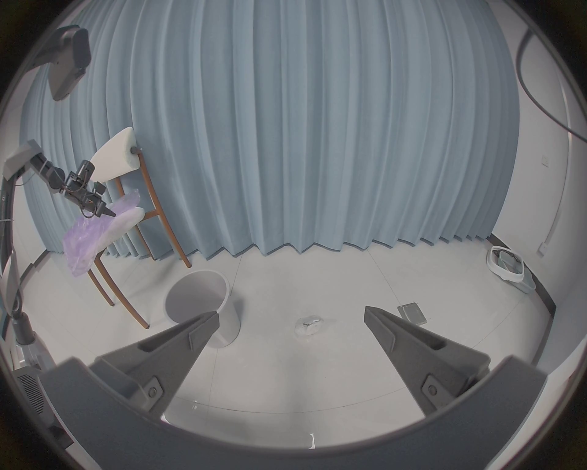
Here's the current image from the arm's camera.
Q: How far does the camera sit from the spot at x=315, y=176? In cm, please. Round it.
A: 71
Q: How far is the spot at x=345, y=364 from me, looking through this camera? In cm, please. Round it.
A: 43
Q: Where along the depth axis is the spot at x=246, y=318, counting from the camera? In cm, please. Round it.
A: 60
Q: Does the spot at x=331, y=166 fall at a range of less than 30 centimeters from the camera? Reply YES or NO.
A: NO.
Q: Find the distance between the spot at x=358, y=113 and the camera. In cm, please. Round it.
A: 51
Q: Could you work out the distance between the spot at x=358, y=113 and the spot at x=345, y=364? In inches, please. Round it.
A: 38
